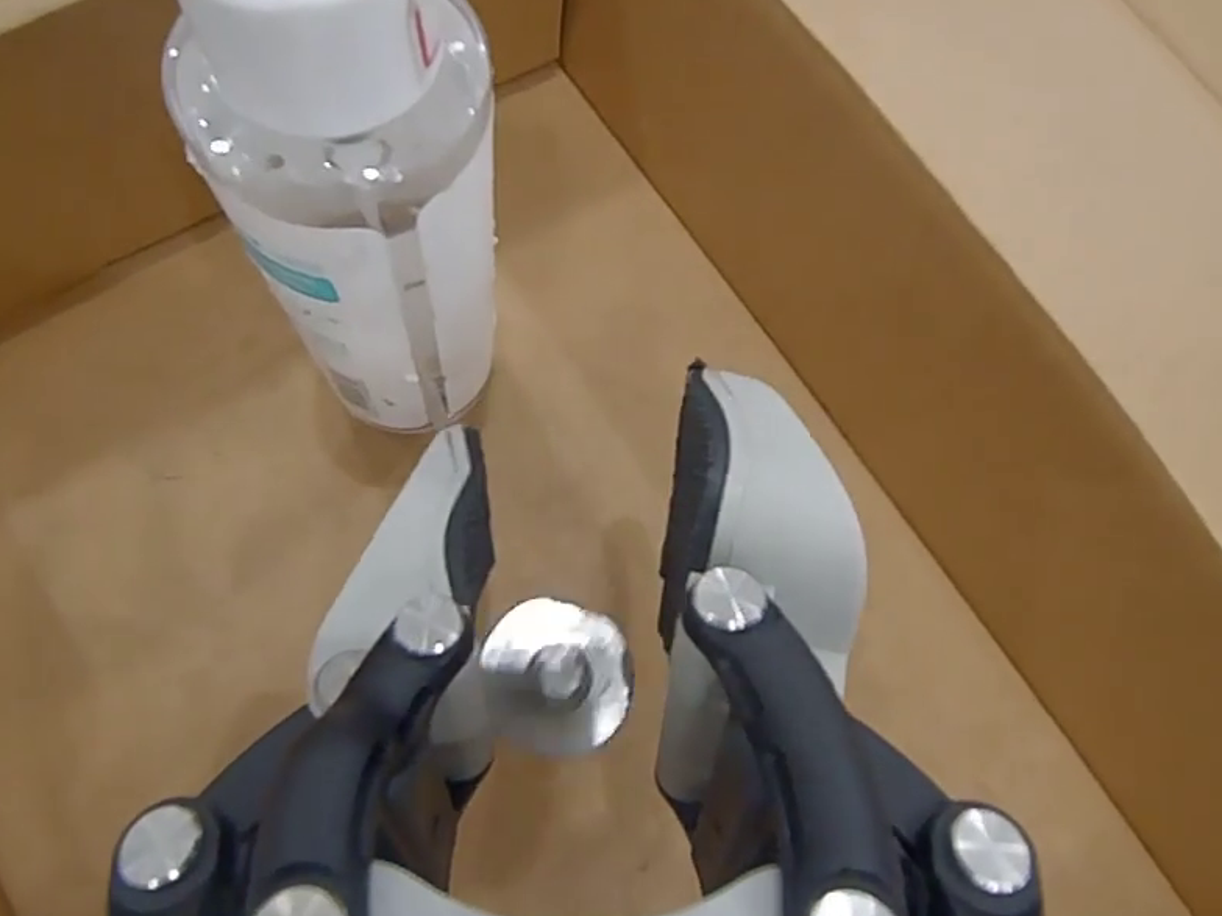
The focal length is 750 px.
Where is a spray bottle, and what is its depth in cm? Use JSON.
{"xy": [326, 75], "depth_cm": 7.8}
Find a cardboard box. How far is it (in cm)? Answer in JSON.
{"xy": [880, 41], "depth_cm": 14.9}
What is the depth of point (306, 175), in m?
0.089
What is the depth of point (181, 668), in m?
0.155
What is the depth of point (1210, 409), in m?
0.134
